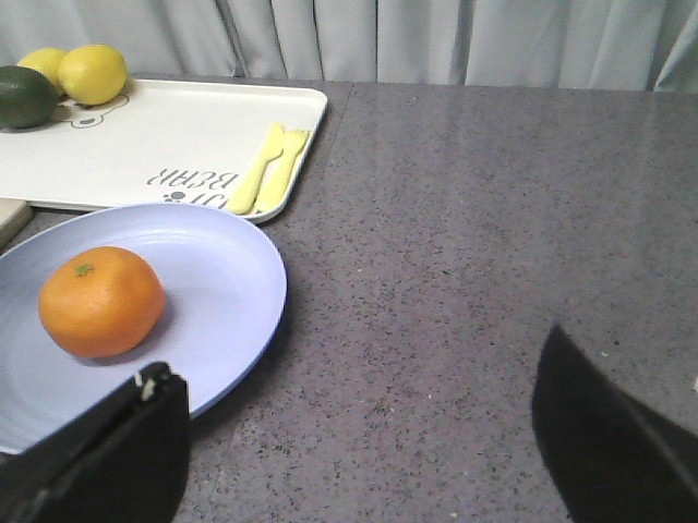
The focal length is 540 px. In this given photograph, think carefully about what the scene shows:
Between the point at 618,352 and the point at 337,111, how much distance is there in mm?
406

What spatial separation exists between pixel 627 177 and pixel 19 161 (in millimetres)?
606

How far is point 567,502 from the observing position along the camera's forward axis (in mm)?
102

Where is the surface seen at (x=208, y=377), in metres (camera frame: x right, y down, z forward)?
(-0.088, 0.083, 0.347)

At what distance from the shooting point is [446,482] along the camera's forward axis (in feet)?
0.965

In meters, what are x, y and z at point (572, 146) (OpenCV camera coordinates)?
(0.235, -0.106, 0.561)

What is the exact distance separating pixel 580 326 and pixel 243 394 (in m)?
0.234

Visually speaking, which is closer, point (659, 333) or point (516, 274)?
point (659, 333)

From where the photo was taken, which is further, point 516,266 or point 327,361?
point 516,266

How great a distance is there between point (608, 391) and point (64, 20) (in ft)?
2.706

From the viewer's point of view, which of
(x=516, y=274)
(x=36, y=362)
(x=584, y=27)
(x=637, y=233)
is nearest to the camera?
(x=36, y=362)

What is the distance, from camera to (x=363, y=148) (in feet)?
1.862

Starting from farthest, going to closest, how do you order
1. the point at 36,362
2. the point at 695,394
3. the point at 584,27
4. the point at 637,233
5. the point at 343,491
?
the point at 584,27
the point at 637,233
the point at 36,362
the point at 695,394
the point at 343,491

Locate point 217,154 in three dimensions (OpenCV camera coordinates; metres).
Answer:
(-0.133, -0.099, 0.559)

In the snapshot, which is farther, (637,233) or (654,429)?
(637,233)

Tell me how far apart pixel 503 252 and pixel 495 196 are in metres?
0.078

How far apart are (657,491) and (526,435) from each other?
0.261 m

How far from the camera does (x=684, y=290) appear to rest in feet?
1.311

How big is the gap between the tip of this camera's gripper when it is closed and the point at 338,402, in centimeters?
22.6

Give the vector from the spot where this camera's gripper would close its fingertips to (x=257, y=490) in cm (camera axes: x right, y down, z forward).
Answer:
(-5.0, 9.9, 17.7)

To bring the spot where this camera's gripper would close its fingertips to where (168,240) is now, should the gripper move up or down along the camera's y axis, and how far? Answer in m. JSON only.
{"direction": "up", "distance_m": 0.039}

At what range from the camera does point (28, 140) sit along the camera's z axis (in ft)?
1.936

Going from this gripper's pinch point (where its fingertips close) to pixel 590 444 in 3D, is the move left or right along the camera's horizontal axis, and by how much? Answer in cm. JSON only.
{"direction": "right", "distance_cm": 3.9}

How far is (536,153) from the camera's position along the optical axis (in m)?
0.553

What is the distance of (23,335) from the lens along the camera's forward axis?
379mm

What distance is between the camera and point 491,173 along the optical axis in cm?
52.7

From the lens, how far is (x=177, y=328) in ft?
1.254
